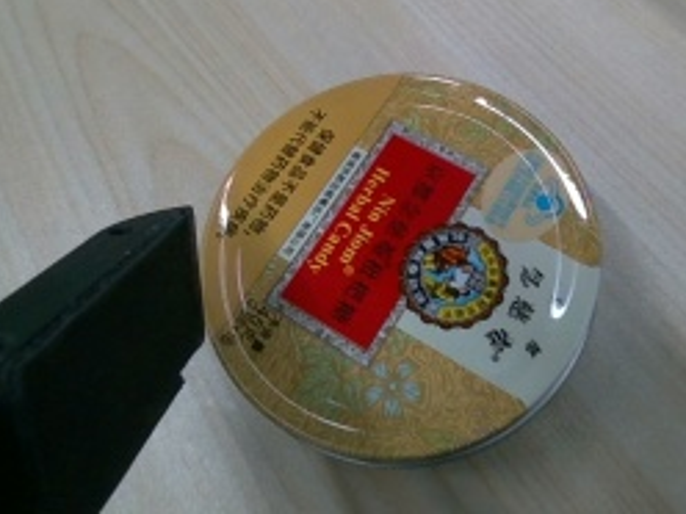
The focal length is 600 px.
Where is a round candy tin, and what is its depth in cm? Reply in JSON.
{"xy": [399, 239], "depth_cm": 10.5}
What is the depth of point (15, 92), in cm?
15.2
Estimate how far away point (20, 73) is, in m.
0.15
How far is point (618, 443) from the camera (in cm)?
11.1
